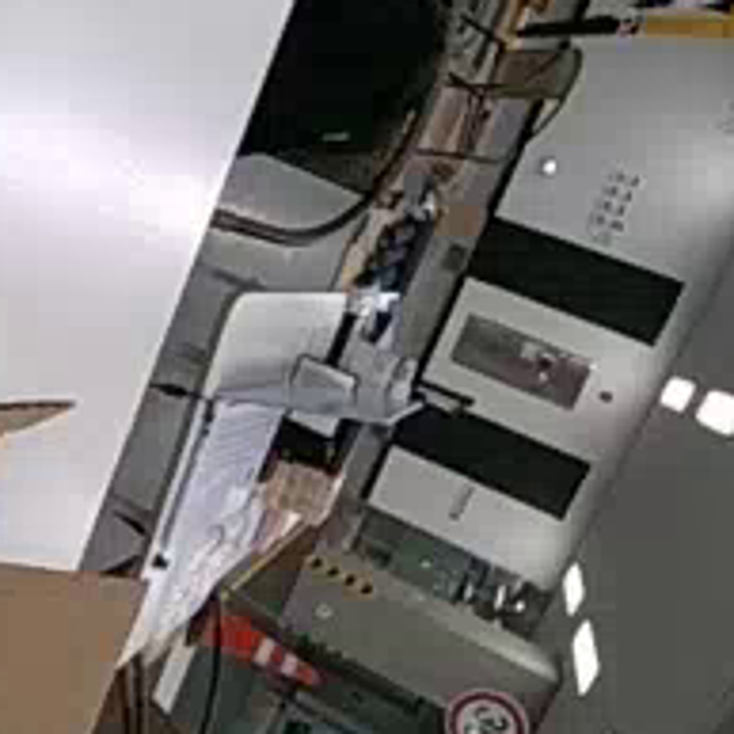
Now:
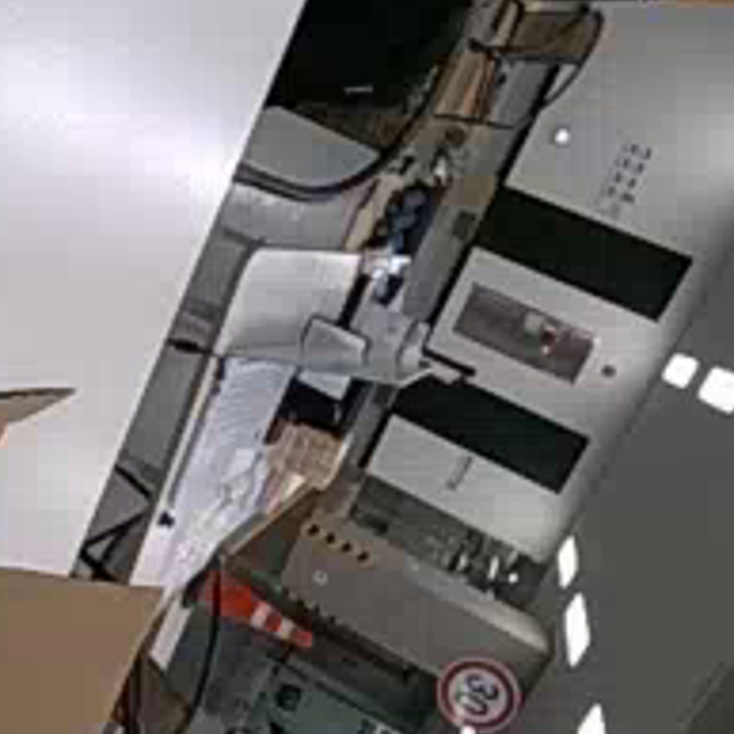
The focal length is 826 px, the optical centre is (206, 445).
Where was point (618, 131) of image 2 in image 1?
[603, 162]
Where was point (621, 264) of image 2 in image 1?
[614, 291]
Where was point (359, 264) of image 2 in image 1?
[346, 303]
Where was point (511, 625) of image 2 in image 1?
[518, 655]
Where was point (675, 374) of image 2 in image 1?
[672, 397]
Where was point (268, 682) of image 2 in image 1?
[275, 719]
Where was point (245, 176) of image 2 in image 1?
[228, 223]
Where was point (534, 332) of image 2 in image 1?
[531, 360]
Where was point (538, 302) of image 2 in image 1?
[533, 329]
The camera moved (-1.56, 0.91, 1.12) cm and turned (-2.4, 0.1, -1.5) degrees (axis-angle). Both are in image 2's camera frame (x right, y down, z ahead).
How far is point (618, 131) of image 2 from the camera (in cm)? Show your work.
In image 1: (603, 162)
Lens distortion: small
Corrected for the turn = (603, 162) rotated by (2.4, -0.1, 1.5) degrees = (615, 134)
Shift in x = 615 − 618 = -3 px, too small to triangulate
Depth by eye ≈ 853.5 cm
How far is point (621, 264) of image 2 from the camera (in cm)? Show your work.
In image 1: (614, 291)
Lens distortion: small
Corrected for the turn = (614, 291) rotated by (2.4, -0.1, 1.5) degrees = (620, 266)
Shift in y = 266 − 264 = 2 px, too small to triangulate
Depth by eye ≈ 885.8 cm
